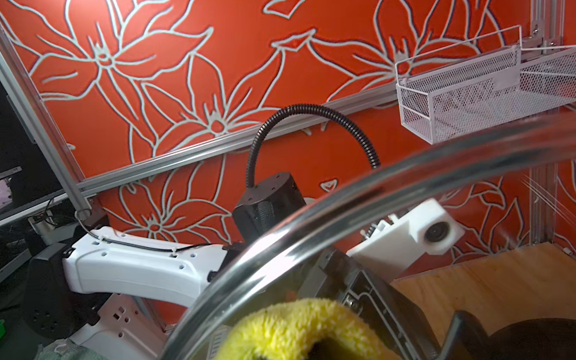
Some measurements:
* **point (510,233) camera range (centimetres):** 74
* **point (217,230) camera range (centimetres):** 72
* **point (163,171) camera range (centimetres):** 64
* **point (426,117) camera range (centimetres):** 48
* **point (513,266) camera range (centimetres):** 66
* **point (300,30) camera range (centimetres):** 56
